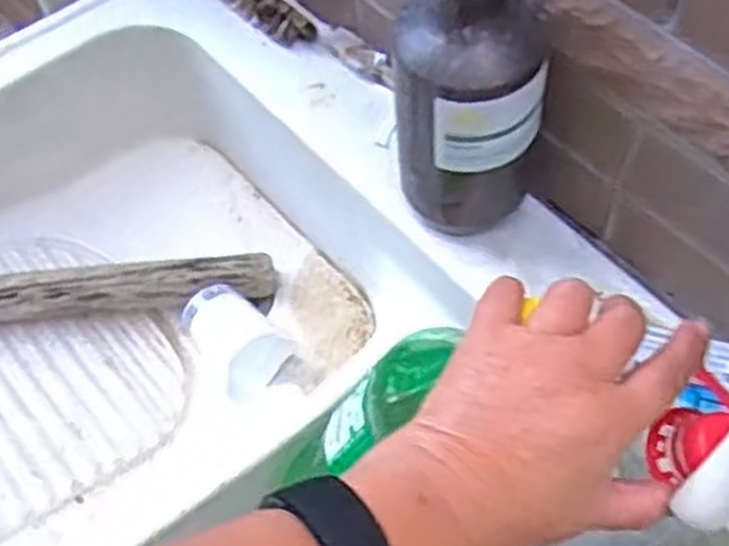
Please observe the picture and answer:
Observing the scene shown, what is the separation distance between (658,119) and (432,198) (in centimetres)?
14.5

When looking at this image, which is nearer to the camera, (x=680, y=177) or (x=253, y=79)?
(x=680, y=177)

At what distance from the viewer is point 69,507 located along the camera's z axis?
1.950 feet

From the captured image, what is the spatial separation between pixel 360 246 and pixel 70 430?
243 millimetres

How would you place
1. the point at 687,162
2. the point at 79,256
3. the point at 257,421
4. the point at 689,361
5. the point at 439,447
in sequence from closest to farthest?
the point at 439,447 < the point at 689,361 < the point at 687,162 < the point at 257,421 < the point at 79,256

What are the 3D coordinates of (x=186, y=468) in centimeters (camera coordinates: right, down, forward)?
(-12.2, 13.4, 62.8)

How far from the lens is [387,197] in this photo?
62.9cm

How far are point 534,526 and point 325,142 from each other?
371 millimetres

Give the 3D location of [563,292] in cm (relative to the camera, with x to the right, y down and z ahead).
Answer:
(8.4, 0.8, 38.3)

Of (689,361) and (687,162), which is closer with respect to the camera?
(689,361)

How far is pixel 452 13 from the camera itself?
1.501 feet

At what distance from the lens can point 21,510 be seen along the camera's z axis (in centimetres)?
58.5

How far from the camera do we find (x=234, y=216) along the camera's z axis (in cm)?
76.4

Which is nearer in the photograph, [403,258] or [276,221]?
[403,258]

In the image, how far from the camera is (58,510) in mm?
591

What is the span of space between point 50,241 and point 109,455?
20.1cm

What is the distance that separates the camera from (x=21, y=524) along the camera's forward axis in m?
0.581

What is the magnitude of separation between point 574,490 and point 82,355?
0.427 metres

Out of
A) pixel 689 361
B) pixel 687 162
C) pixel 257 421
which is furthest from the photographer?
pixel 257 421

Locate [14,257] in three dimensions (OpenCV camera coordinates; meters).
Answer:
(-0.275, -0.012, 0.715)

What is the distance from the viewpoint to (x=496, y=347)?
0.371 metres

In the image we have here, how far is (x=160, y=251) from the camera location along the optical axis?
743mm

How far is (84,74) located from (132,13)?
0.063m
